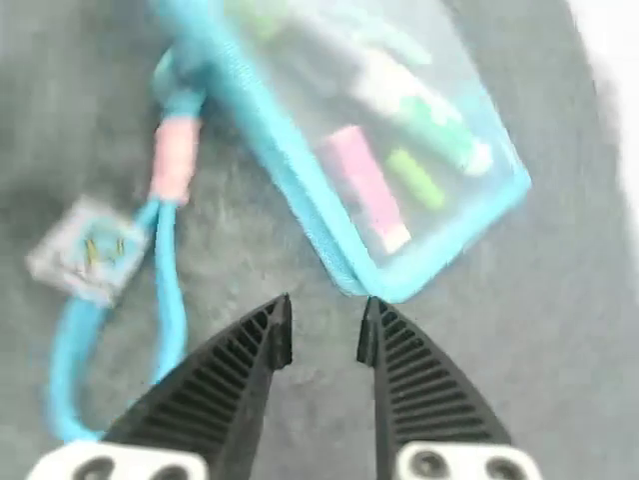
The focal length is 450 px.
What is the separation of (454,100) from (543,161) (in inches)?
3.32

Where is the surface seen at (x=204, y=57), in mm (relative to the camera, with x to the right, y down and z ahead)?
(-50, -74, 182)

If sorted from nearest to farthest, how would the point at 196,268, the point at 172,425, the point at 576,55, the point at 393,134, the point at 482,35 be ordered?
the point at 172,425, the point at 196,268, the point at 393,134, the point at 482,35, the point at 576,55

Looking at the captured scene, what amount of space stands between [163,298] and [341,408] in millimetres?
97

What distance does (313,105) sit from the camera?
0.214 metres

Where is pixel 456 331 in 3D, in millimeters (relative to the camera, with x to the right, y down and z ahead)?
(71, 51, 251)

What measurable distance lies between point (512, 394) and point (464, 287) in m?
0.074

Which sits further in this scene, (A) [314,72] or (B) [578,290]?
(B) [578,290]

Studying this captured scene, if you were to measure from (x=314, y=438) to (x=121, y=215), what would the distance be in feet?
0.410

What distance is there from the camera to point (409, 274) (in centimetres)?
22.8

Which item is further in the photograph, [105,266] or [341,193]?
[341,193]

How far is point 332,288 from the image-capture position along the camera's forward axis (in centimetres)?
21.3

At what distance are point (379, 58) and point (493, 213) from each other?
110 mm

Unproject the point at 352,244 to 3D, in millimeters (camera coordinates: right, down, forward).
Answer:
(11, 2, 199)

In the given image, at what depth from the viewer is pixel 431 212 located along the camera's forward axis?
0.244m

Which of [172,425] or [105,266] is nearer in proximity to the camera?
[172,425]

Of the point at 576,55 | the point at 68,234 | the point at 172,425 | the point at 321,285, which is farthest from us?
the point at 576,55

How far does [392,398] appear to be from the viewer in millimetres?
93

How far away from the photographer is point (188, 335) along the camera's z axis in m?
0.176

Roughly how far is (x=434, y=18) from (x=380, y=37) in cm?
4.6

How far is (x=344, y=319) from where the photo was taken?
0.215m

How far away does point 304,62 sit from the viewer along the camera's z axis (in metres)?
0.214

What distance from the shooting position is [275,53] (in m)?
0.207
